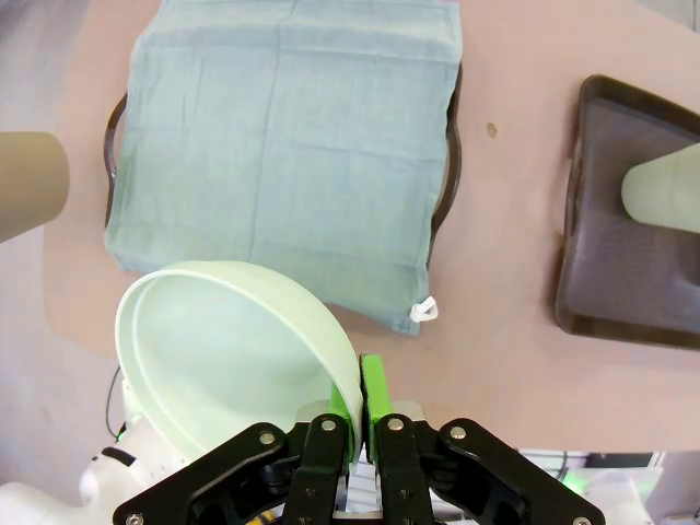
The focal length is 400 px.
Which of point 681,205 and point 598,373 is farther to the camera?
point 598,373

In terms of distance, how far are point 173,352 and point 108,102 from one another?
0.465m

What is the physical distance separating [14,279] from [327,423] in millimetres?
2176

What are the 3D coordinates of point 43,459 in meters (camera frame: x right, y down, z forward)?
(-1.844, 1.132, 1.668)

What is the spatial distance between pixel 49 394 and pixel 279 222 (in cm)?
197.6

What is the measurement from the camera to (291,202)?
1.369 feet

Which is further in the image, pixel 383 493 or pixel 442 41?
pixel 442 41

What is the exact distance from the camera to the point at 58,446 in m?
1.616

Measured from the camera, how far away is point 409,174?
1.302 ft

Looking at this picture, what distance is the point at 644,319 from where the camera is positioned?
38.6cm

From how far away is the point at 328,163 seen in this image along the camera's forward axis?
0.406 meters

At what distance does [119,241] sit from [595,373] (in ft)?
1.980

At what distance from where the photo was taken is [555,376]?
16.28 inches

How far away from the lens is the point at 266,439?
100 mm

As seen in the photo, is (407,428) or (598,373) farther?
(598,373)

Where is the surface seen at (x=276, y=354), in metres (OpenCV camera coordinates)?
(-0.032, 0.035, 0.163)

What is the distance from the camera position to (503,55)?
375mm
